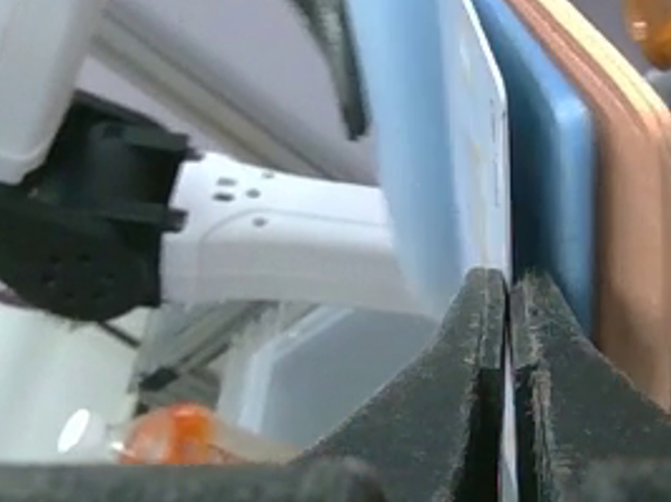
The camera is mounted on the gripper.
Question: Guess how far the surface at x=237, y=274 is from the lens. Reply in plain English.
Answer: The estimated depth of the surface at x=237, y=274 from the camera is 496mm.

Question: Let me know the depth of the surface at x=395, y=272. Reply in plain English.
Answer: From where the picture was taken, the surface at x=395, y=272 is about 497mm away.

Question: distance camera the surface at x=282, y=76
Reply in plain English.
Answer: The surface at x=282, y=76 lies at roughly 804mm from the camera.

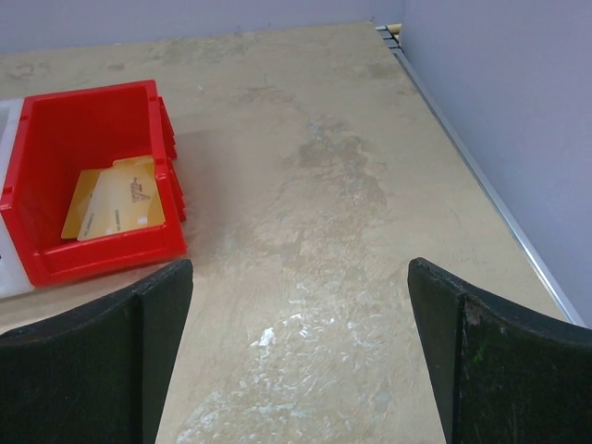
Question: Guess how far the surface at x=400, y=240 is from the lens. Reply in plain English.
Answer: The estimated depth of the surface at x=400, y=240 from the camera is 347mm.

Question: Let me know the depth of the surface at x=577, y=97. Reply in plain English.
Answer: From where the picture was taken, the surface at x=577, y=97 is about 310mm away.

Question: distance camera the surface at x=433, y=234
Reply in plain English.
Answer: The surface at x=433, y=234 lies at roughly 352mm from the camera.

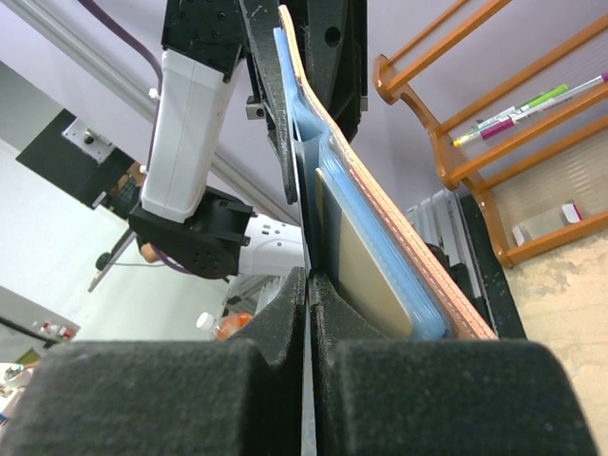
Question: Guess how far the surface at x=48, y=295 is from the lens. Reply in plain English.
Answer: The estimated depth of the surface at x=48, y=295 from the camera is 2260mm.

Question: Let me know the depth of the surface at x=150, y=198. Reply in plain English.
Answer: From where the picture was taken, the surface at x=150, y=198 is about 387mm away.

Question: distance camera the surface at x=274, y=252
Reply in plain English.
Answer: The surface at x=274, y=252 lies at roughly 437mm from the camera.

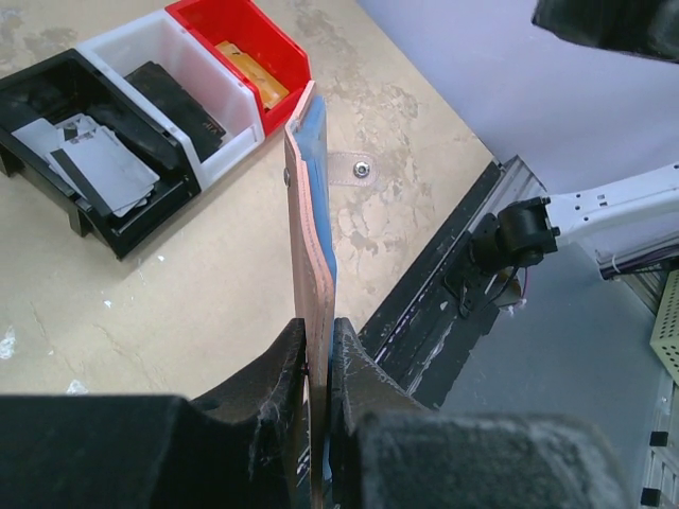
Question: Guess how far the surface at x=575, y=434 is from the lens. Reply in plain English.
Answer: The estimated depth of the surface at x=575, y=434 from the camera is 33mm.

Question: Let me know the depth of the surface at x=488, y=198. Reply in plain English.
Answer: From where the picture was taken, the surface at x=488, y=198 is about 769mm away.

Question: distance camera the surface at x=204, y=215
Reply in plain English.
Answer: The surface at x=204, y=215 lies at roughly 497mm from the camera.

